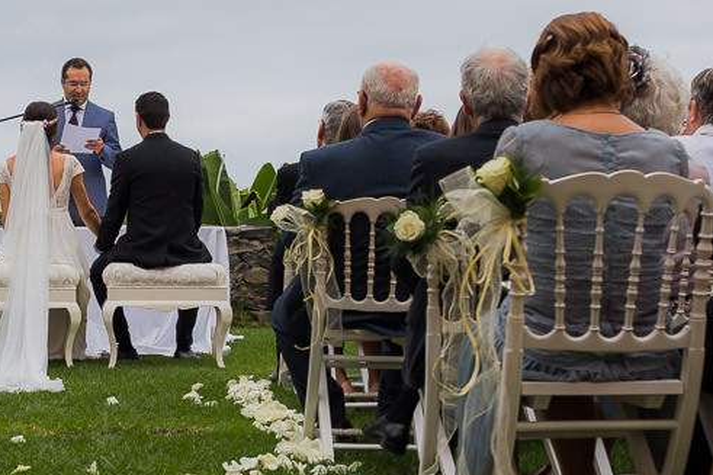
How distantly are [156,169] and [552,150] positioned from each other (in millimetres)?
7630

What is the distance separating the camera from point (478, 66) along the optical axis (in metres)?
6.21

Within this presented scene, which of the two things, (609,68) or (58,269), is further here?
(58,269)

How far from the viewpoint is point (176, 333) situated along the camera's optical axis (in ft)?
44.4

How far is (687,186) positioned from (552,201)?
0.38 meters

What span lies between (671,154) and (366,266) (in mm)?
2544

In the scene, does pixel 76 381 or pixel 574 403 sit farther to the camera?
pixel 76 381

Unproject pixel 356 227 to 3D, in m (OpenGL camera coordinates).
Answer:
(0.00, 0.05, -6.96)

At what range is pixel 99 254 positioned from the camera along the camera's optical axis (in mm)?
12791

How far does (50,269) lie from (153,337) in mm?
2443

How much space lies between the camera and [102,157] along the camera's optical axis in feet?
45.2

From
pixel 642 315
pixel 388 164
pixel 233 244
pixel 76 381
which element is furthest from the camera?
pixel 233 244

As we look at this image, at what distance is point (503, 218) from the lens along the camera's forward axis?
434cm

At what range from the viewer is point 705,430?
15.9 feet

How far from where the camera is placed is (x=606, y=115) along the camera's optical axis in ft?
15.7

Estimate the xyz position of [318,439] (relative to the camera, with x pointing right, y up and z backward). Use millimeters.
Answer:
(-186, -1004, -7150)

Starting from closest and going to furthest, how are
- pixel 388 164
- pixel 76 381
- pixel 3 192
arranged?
pixel 388 164, pixel 76 381, pixel 3 192

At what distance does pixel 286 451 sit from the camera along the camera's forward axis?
689 cm

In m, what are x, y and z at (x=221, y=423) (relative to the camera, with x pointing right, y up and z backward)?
(-0.78, -1.07, -8.28)

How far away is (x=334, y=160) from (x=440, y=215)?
81.9 inches

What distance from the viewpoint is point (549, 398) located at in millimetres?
4832

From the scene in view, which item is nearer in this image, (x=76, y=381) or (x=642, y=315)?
(x=642, y=315)

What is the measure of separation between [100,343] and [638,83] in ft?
25.5
